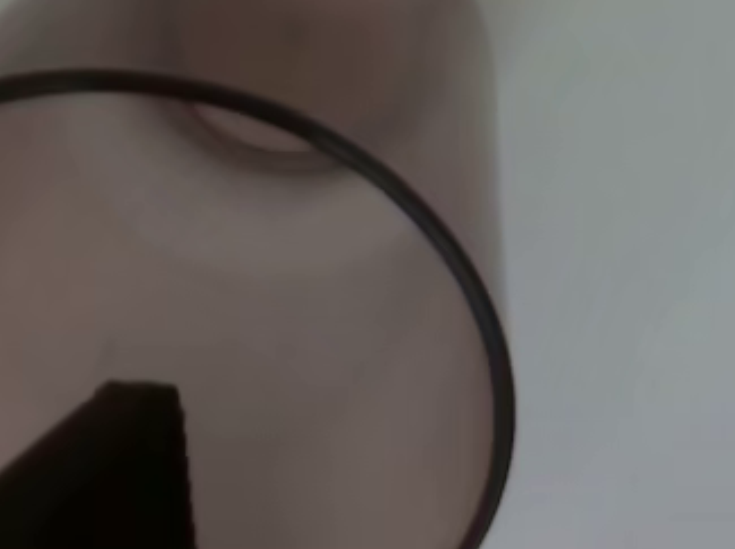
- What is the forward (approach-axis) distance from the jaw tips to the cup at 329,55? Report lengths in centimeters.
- 10.0cm
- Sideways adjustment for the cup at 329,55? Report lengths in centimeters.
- left by 3.6cm
